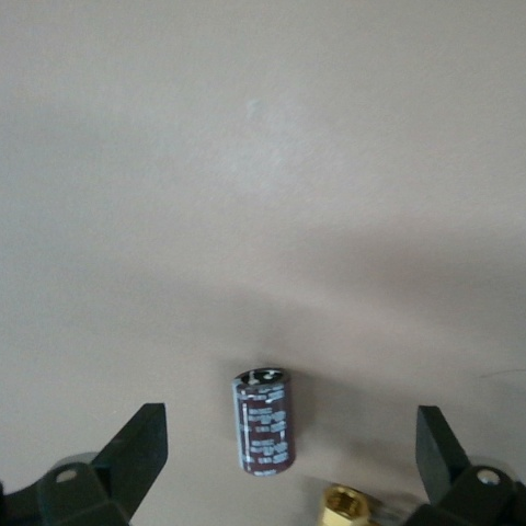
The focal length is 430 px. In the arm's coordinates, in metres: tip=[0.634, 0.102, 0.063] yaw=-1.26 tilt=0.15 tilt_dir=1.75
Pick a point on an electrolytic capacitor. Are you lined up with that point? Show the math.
Electrolytic capacitor: pixel (262, 389)
Spot straight below the gripper: (317, 374)
Error right in the image ≈ -0.023 m
Error up in the image ≈ -0.001 m
Image right, in the arm's axes = (cos(yaw), sin(yaw)) = (cos(-1.26), sin(-1.26)) = (0.306, -0.952)
Image up, in the arm's axes = (-sin(yaw), cos(yaw)) = (0.952, 0.306)
Move = error right × image right + error up × image up = -0.023 × (0.306, -0.952) + (-0.001) × (0.952, 0.306) = (-0.008, 0.022) m
New position = tip + move = (0.634, 0.102) + (-0.008, 0.022) = (0.626, 0.124) m
Distance to move = √((-0.008)² + 0.022²) = 0.023 m
Lined up (within 0.02 m)? 0.023 ≥ 0.02, so no
